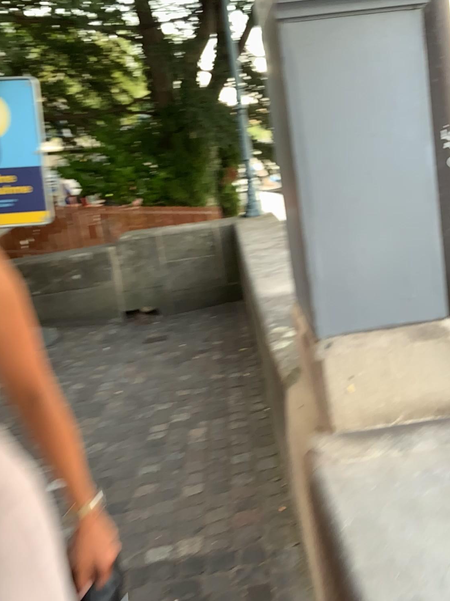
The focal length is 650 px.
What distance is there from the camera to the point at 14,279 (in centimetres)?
101

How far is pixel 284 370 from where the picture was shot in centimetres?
207

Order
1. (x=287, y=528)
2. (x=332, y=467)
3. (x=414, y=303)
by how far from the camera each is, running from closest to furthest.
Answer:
(x=332, y=467) < (x=414, y=303) < (x=287, y=528)

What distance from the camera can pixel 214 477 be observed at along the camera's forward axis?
2845mm

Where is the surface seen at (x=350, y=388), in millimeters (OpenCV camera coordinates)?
(289, 202, 1497)

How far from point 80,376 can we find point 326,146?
3.57 metres

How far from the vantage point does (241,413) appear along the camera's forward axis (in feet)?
11.4

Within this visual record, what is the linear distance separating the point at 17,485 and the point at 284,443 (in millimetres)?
1294

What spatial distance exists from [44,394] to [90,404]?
3.08m

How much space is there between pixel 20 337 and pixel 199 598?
141 centimetres

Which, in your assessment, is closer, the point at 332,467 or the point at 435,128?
the point at 332,467

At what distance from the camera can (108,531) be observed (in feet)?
3.86

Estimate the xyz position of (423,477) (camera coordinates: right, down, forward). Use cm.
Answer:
(39, 34, 128)

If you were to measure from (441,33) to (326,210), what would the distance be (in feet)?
1.83

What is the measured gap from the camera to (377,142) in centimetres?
139

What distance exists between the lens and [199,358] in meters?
4.58

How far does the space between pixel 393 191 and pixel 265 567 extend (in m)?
1.38

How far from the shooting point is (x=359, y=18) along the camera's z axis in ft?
4.33

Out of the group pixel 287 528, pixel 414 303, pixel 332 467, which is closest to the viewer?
pixel 332 467

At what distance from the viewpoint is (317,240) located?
1433 mm

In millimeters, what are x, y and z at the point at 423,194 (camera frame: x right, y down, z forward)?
(440, -234, 1419)

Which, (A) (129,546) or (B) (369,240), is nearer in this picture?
(B) (369,240)

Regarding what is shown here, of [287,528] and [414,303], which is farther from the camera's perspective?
[287,528]
